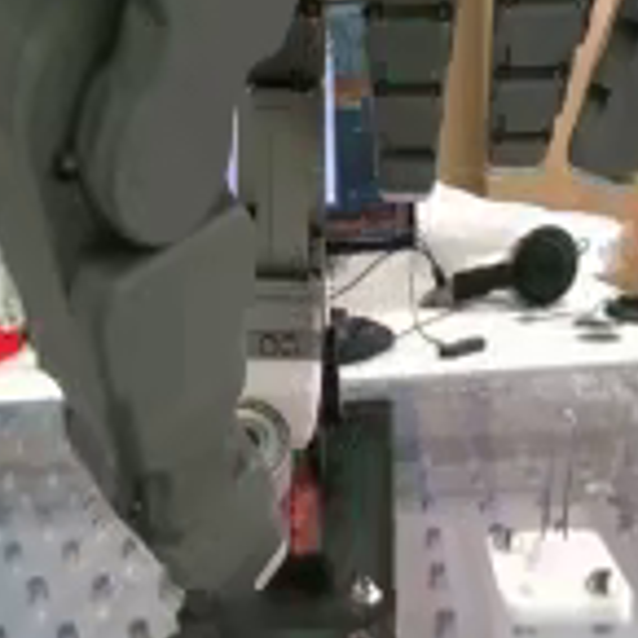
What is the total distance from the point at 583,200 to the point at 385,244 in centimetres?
169.9

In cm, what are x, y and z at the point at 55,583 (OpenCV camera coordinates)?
(-9.7, 7.4, 22.5)

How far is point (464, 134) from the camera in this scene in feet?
8.42

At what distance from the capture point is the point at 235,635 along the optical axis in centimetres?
17.3

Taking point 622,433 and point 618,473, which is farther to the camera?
point 622,433

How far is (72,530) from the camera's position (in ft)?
0.86

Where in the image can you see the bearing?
(266, 429)

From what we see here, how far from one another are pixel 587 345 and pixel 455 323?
21.4 centimetres

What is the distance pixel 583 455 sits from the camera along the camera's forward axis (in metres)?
0.28

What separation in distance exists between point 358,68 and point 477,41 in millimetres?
1716

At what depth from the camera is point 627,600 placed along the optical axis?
0.554ft

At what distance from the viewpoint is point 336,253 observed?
103.1 cm

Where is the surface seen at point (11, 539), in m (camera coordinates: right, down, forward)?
(-0.131, 0.071, 0.261)

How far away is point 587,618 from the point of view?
0.561 ft

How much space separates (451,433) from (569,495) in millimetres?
85

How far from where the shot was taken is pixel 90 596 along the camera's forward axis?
214 millimetres

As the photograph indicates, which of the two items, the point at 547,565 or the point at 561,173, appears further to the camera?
the point at 561,173

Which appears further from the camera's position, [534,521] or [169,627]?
[534,521]
